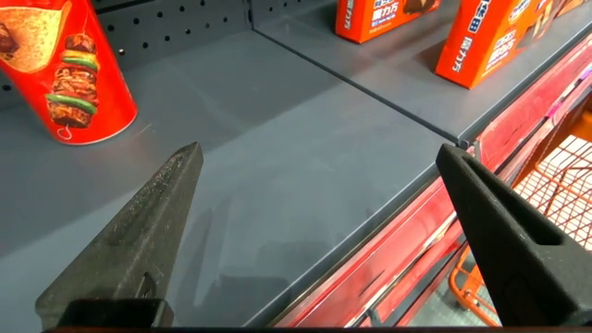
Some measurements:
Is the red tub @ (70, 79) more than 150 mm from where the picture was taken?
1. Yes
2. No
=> 1.
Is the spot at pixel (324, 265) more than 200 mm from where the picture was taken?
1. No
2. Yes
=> 1.
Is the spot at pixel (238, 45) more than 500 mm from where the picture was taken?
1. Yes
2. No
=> 2.
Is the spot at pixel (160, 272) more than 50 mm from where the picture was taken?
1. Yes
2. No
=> 1.
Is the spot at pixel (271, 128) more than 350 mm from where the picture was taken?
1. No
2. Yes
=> 1.
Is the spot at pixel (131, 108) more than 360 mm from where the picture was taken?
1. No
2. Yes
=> 1.
